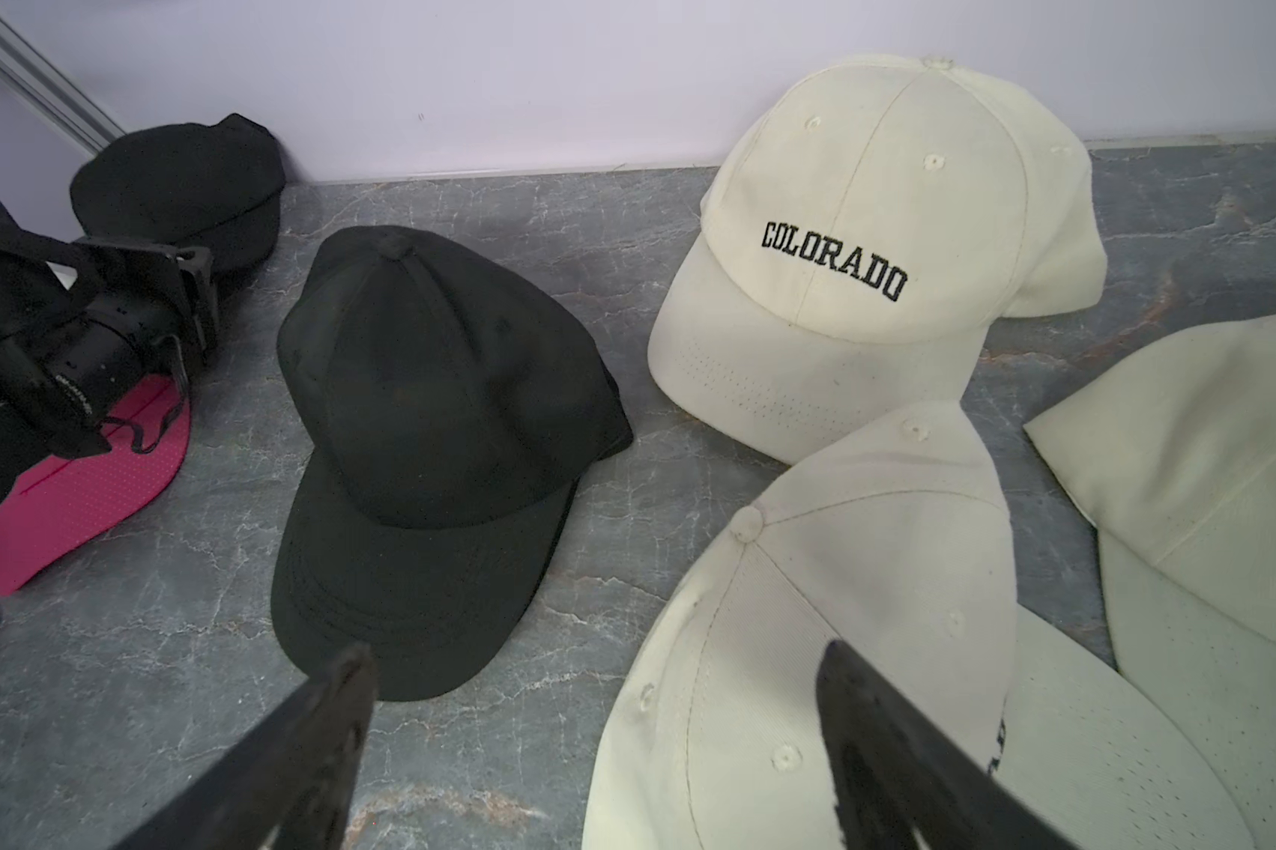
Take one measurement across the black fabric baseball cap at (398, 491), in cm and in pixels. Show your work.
Real size ≈ 22.6 cm
Opposite edges: (305, 671), (513, 272)
Size in pixels = √((513 - 305)² + (671 - 272)²) = 450 px
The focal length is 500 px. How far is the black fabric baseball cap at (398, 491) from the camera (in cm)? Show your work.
Distance = focal length · real size / size in pixels = 500 · 22.6 / 450 = 25.1 cm
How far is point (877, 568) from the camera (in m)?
0.173
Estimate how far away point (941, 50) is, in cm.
30.9
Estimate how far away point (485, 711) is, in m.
0.261
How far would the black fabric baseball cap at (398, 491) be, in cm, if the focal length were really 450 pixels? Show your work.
Distance = focal length · real size / size in pixels = 450 · 22.6 / 450 = 22.6 cm
